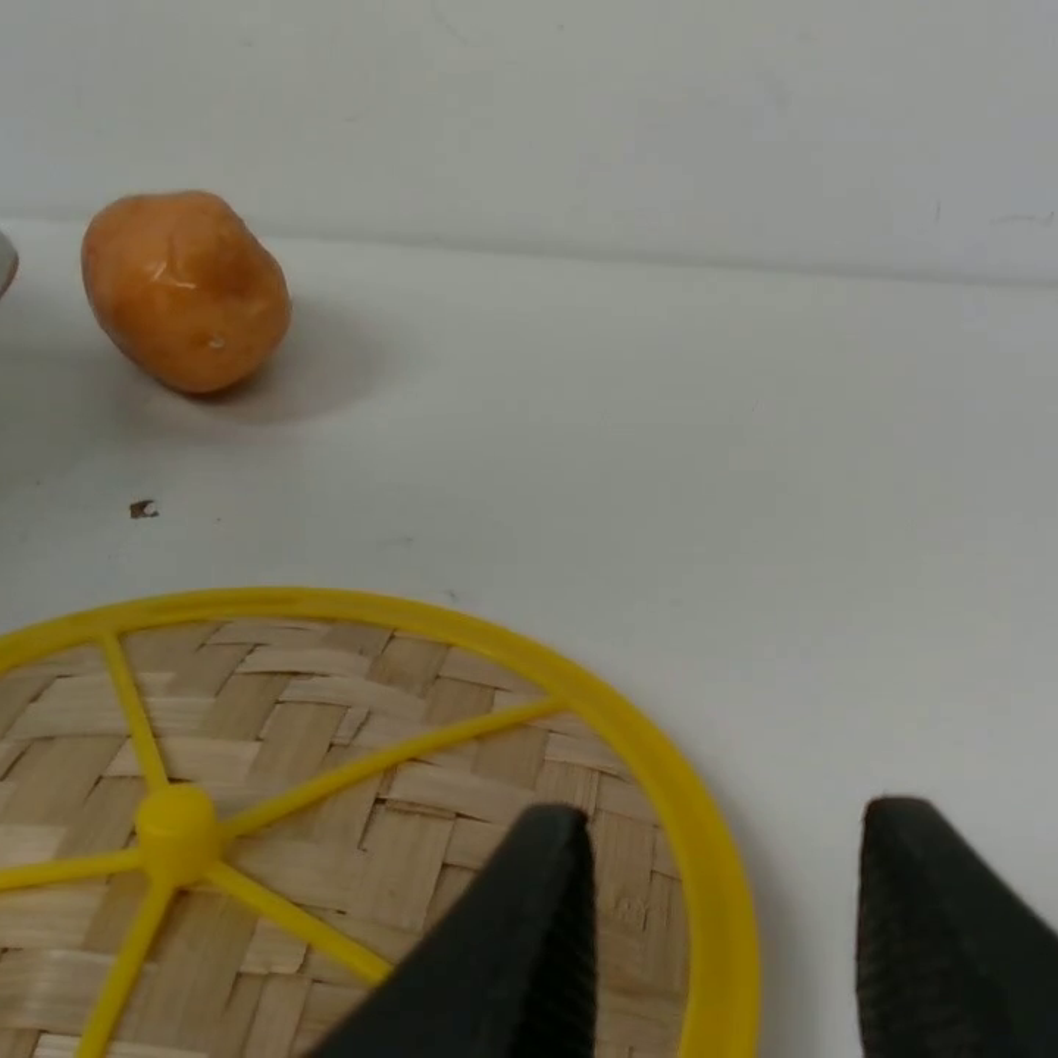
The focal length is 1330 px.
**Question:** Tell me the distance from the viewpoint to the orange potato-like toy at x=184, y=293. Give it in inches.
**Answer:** about 16 in

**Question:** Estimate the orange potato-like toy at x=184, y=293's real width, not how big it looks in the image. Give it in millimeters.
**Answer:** about 70 mm

